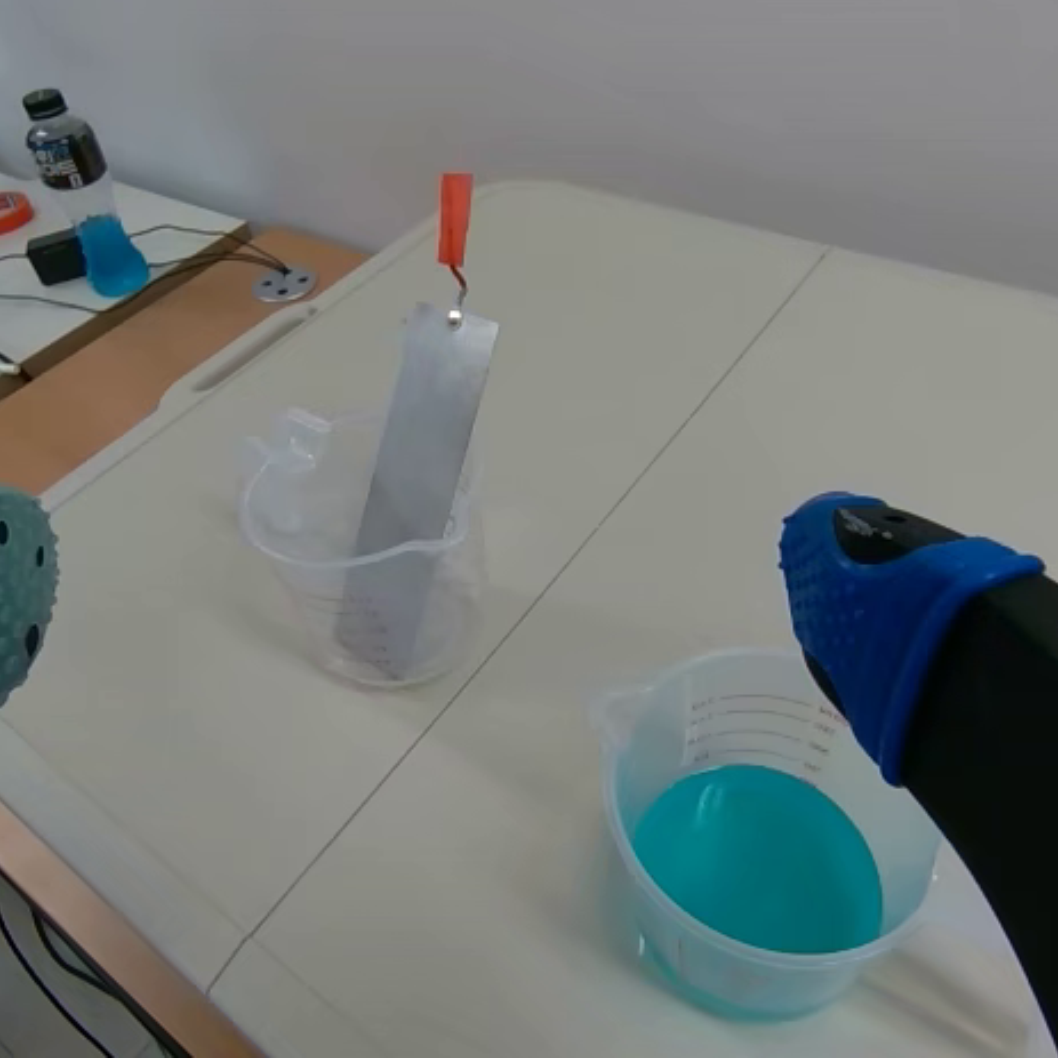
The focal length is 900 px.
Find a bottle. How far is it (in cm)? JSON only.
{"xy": [65, 149], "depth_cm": 92.0}
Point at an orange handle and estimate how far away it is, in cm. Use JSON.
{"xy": [455, 188], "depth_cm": 32.8}
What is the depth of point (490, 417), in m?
0.50
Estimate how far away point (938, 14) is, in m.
0.58
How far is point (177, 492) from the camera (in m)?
0.47
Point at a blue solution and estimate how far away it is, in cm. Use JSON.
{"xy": [115, 263], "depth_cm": 102.8}
